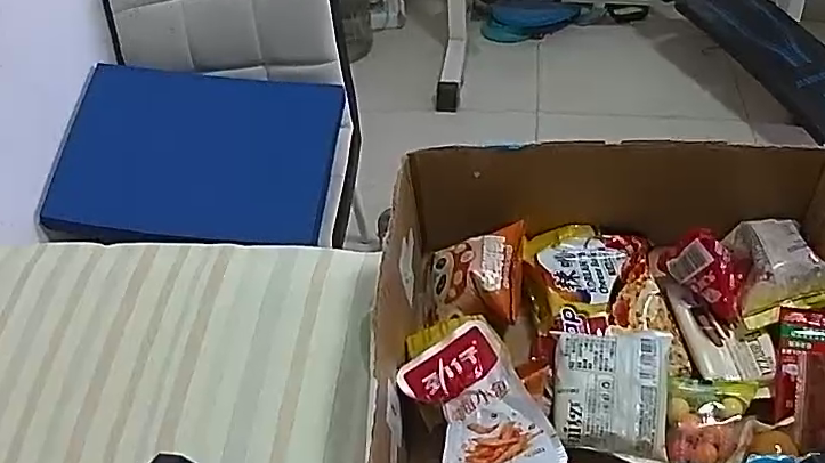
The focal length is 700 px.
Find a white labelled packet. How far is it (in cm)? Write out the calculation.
Position in the image: (614, 405)
Edges: (554, 400), (668, 402)
Apparent span = sqrt((668 - 554)^2 + (402 - 400)^2) = 114 px
Actual span: about 7.6 cm
Distance = focal length * actual span / apparent span = 700 * 7.6 / 114 = 46.7 cm
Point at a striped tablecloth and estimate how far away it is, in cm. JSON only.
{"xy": [89, 394], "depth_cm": 51.0}
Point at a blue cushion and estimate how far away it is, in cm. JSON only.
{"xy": [197, 154], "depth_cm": 98.2}
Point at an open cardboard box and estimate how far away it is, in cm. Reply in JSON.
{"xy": [614, 177], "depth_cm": 53.1}
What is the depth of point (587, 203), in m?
0.551
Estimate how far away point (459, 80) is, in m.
1.941
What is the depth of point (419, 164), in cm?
52.0
